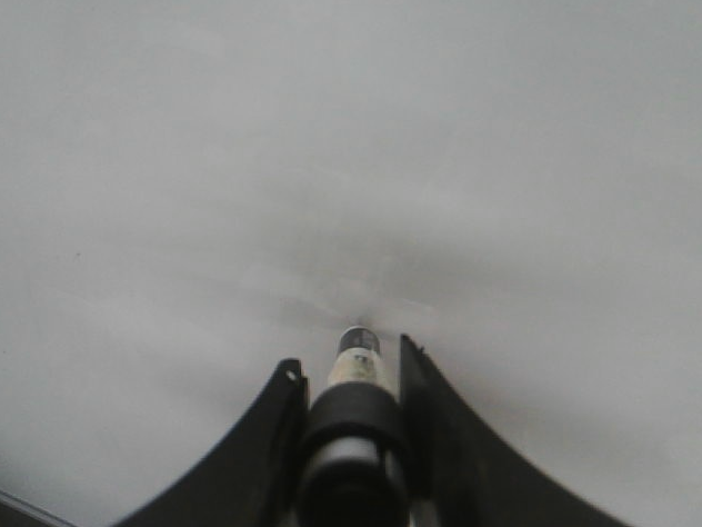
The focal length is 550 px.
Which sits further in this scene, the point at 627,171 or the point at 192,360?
the point at 192,360

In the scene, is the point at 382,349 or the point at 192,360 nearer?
the point at 382,349

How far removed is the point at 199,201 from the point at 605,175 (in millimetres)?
148

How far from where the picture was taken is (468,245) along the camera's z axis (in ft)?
0.628

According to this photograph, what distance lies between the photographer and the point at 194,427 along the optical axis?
0.305 metres

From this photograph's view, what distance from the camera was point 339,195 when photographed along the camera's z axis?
197 millimetres

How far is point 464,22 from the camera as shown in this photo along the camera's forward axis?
15.5 centimetres

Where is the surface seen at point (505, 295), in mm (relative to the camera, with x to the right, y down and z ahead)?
(55, 11, 197)

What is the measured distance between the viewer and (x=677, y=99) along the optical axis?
14.8cm

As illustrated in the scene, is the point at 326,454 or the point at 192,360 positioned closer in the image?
the point at 326,454

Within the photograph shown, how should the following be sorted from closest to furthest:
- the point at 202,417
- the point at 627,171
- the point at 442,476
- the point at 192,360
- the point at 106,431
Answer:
the point at 442,476, the point at 627,171, the point at 192,360, the point at 202,417, the point at 106,431

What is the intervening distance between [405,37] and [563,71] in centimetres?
4.6

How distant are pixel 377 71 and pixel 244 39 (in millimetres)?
45

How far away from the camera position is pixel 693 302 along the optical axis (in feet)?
0.580

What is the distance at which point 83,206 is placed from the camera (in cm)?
24.1

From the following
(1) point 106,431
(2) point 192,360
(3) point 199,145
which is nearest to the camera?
(3) point 199,145

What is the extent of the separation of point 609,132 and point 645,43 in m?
0.025

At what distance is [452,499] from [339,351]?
12.5 centimetres

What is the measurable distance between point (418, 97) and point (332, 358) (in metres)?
0.122

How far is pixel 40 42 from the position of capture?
0.667 feet

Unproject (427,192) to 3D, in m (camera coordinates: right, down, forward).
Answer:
(0.026, -0.024, 0.186)

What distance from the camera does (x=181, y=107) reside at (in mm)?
199

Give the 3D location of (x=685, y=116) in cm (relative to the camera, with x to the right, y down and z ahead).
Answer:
(9.1, -4.0, 15.0)
